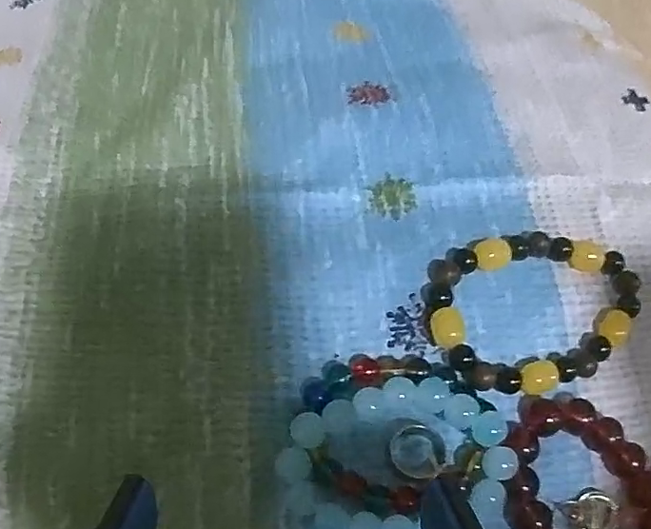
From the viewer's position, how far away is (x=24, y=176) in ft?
0.755

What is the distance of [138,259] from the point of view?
21.3cm

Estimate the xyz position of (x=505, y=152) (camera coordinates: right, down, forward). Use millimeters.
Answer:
(80, -51, 251)

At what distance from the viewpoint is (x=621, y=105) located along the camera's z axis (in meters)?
0.276

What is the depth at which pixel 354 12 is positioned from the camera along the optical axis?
0.985 feet

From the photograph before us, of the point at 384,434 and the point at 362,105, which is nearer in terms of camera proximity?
the point at 384,434

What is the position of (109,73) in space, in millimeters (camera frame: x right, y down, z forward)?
(-104, -98, 267)

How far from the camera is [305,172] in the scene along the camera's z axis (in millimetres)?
240

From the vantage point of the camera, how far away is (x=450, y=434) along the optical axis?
18.5 cm

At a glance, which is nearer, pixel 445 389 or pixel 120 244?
pixel 445 389

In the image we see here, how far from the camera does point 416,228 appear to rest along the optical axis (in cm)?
22.8

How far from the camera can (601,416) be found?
0.191m

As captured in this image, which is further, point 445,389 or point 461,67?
point 461,67

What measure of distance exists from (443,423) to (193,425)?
0.272ft

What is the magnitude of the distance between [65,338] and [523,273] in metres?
0.173

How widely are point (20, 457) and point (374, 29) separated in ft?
0.851

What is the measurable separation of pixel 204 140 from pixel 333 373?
0.118 m
